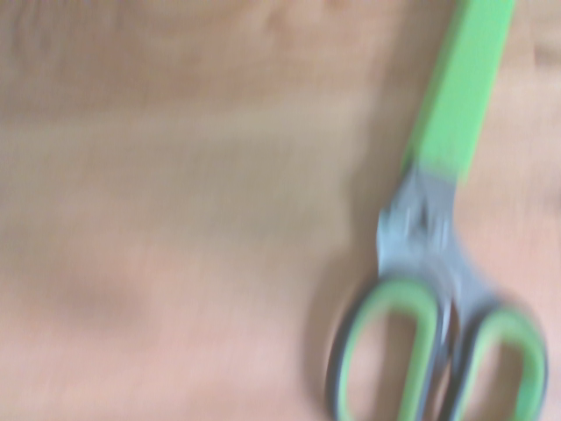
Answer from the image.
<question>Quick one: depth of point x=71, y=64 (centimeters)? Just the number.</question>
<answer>22.1</answer>
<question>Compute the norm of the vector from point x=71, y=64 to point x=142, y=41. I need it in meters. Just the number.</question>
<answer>0.030</answer>
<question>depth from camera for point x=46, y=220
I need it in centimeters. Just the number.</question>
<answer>21.4</answer>
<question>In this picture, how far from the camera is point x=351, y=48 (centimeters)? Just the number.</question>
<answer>22.4</answer>
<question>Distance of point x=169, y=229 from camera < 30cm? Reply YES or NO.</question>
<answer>YES</answer>
